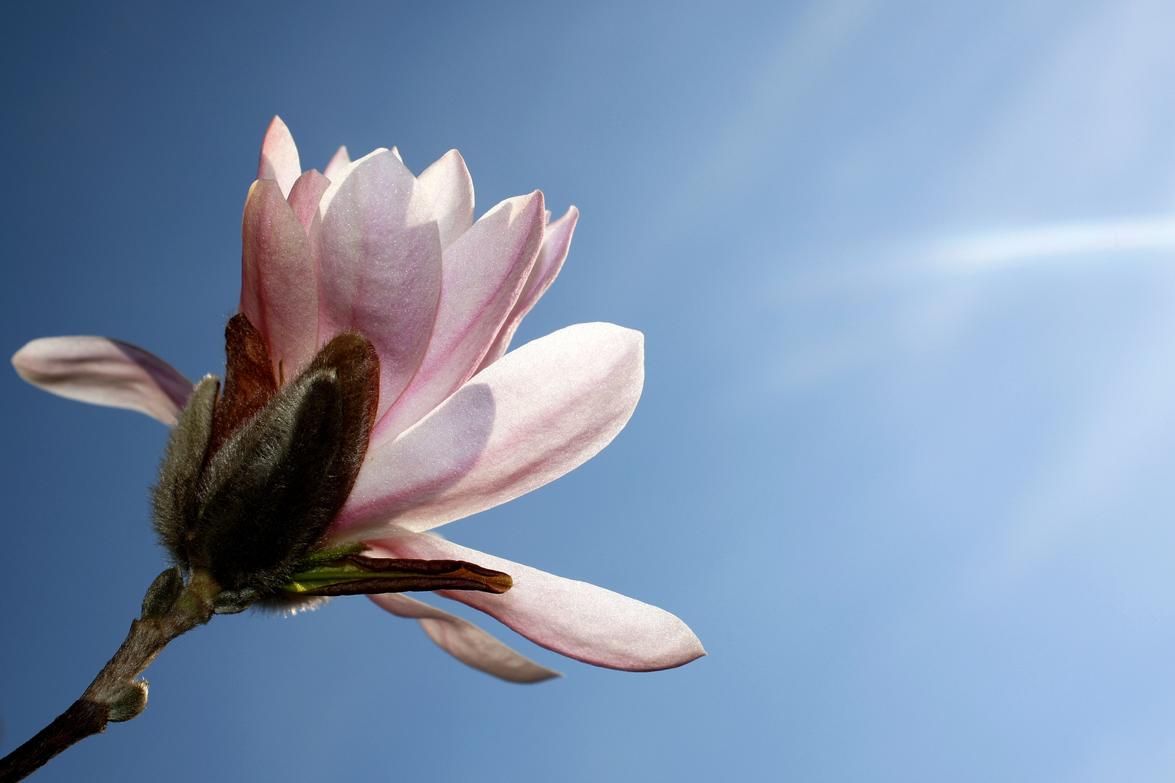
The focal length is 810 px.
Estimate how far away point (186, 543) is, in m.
0.09
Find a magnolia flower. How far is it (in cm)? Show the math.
Position in the image: (403, 390)
Opposite edges: (244, 249), (704, 653)
Span in pixels = sqrt((704 - 244)**2 + (653 - 249)**2) = 612 px
Actual span ~ 7.2 cm
Distance = focal length * actual span / span in pixels = 810 * 7.2 / 612 = 9.5 cm
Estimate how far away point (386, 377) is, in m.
0.10
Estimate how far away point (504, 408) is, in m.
0.09
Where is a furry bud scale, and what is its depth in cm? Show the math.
Position in the image: (265, 462)
Opposite edges: (204, 566), (347, 333)
Span in pixels = sqrt((347 - 204)**2 + (566 - 333)**2) = 273 px
Actual span ~ 3.0 cm
Distance = focal length * actual span / span in pixels = 810 * 3.0 / 273 = 8.9 cm
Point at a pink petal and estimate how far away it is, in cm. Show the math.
Position in the image: (566, 613)
Opposite edges: (373, 542), (698, 657)
Span in pixels = sqrt((698 - 373)**2 + (657 - 542)**2) = 345 px
Actual span ~ 4.0 cm
Distance = focal length * actual span / span in pixels = 810 * 4.0 / 345 = 9.4 cm
